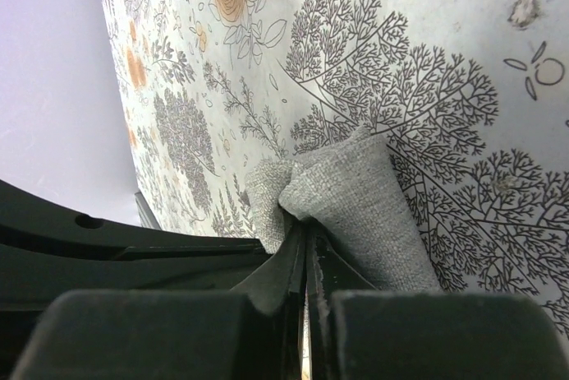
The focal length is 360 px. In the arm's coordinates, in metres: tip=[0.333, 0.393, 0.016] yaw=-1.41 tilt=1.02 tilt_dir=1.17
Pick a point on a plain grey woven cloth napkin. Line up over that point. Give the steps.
Plain grey woven cloth napkin: at (332, 186)
Spot straight below the gripper: (306, 230)
Offset right in the image ≈ 0.025 m
Offset up in the image ≈ 0.030 m
Image right, in the arm's axes = (cos(yaw), sin(yaw)) = (cos(-1.41), sin(-1.41)) = (0.160, -0.987)
Image up, in the arm's axes = (-sin(yaw), cos(yaw)) = (0.987, 0.160)
Move = offset right × image right + offset up × image up = 0.025 × (0.160, -0.987) + 0.030 × (0.987, 0.160) = (0.034, -0.020) m
Target = tip + move = (0.333, 0.393) + (0.034, -0.020) = (0.367, 0.373) m
Length of the move = √(0.034² + (-0.020)²) = 0.039 m
Lined up before moving (within 0.02 m)? 0.039 ≥ 0.02, so no
